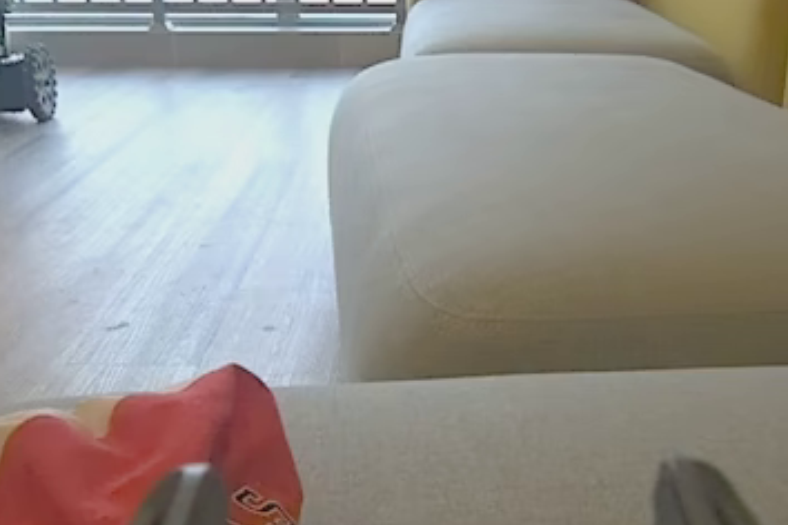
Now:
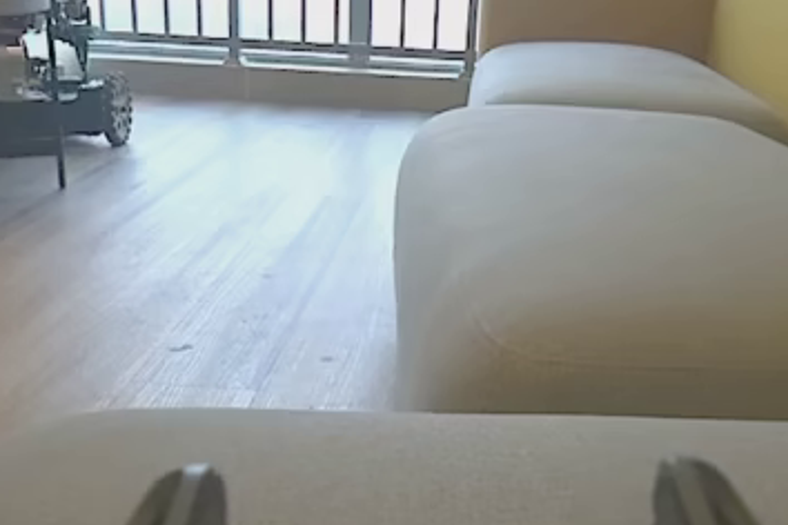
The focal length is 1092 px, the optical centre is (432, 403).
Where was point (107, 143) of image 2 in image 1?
[33, 119]
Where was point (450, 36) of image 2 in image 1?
out of view
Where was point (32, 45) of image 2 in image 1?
out of view
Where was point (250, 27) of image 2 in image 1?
out of view
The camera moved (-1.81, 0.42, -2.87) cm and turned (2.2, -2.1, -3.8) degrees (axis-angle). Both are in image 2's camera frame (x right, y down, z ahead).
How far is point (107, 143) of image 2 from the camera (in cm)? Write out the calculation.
Same point in image 1: (33, 119)
Lens distortion: small
Corrected for the turn = (33, 119) rotated by (-2.2, 2.1, 3.8) degrees = (99, 143)
Disparity in x = 99 − 107 = -8 px, too small to triangulate
Estimated depth ≈ 317.8 cm
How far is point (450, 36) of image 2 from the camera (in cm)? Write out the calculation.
Same point in image 1: out of view, so can't triangulate
Estimated depth ≈ 414.9 cm
